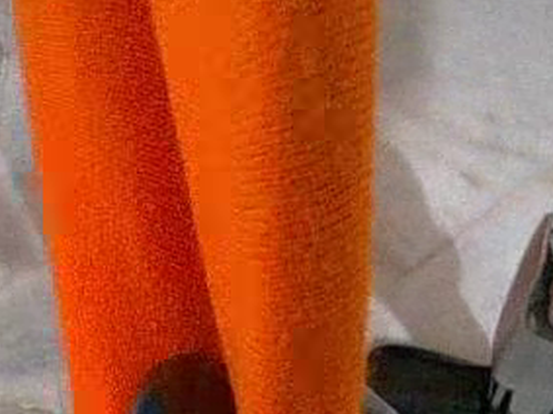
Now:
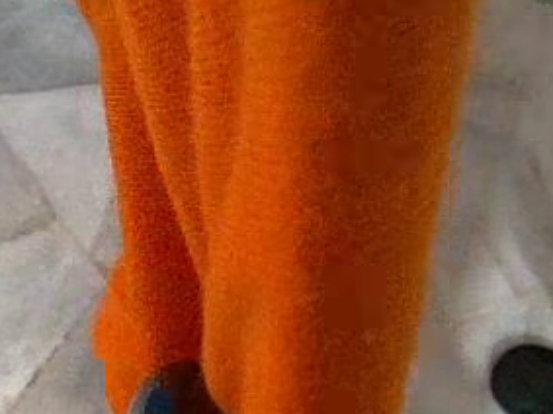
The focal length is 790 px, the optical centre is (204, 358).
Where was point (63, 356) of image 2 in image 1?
out of view
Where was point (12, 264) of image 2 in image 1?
out of view
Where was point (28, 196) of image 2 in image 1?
out of view
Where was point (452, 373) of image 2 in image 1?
hidden
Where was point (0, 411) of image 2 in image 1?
out of view
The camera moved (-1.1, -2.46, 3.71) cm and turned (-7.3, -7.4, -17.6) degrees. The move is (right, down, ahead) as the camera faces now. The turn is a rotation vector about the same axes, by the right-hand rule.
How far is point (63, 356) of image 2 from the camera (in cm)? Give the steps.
Same point in image 1: out of view, so can't triangulate
Depth: about 69.2 cm
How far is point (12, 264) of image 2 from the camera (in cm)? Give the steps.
Same point in image 1: out of view, so can't triangulate
Depth: about 70.7 cm
